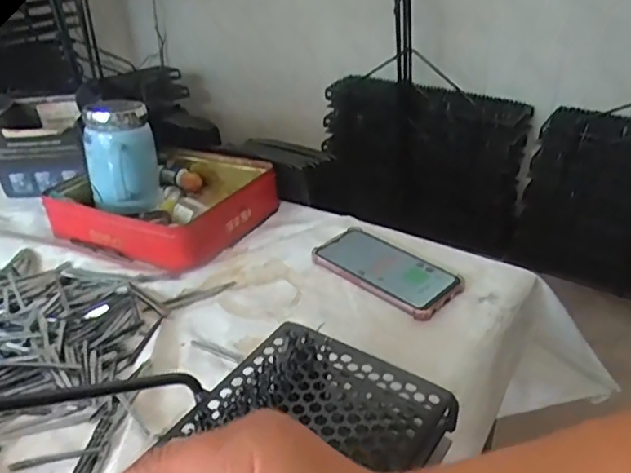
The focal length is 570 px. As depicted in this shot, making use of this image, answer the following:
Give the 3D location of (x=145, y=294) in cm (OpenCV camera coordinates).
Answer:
(-17.7, 6.1, 60.8)

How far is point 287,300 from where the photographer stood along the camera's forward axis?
0.602 metres

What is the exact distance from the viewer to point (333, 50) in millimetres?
1614

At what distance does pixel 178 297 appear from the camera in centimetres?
61.5

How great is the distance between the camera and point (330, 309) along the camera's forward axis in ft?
1.948

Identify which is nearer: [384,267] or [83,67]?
[384,267]

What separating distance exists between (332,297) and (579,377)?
0.309 m

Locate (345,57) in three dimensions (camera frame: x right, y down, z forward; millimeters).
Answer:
(85, -501, 1593)

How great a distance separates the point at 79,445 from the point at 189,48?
70.22 inches

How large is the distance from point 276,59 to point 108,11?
71.3cm

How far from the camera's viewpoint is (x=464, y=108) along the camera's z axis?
4.606 feet

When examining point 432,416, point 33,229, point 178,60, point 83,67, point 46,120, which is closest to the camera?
point 432,416

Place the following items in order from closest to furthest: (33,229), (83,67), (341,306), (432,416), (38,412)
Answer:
(432,416) < (38,412) < (341,306) < (33,229) < (83,67)

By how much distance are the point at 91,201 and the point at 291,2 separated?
3.600ft

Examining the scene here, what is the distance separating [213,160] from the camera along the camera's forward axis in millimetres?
814

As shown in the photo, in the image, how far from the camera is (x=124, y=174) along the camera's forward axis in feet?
2.402

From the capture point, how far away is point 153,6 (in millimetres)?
2002

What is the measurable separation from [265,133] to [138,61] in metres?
0.560

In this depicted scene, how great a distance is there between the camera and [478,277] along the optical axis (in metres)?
0.648

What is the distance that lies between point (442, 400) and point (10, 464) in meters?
0.321

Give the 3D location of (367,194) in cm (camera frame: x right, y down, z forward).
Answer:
(16.7, -13.4, 181.3)

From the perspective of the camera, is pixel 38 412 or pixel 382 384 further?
pixel 38 412

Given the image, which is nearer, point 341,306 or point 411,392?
point 411,392
